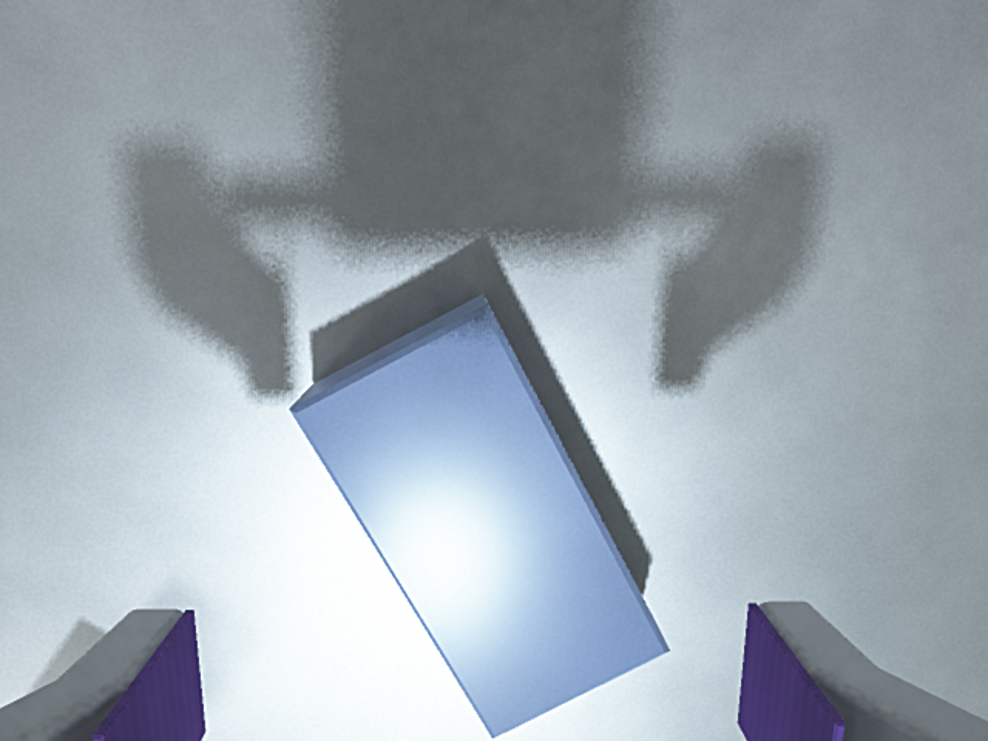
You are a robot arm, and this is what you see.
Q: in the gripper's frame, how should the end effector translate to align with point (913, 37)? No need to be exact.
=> Right: 10 centimeters; up: 11 centimeters.
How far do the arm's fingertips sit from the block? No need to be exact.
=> 5 centimeters.
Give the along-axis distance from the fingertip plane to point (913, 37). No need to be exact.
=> 8 centimeters.
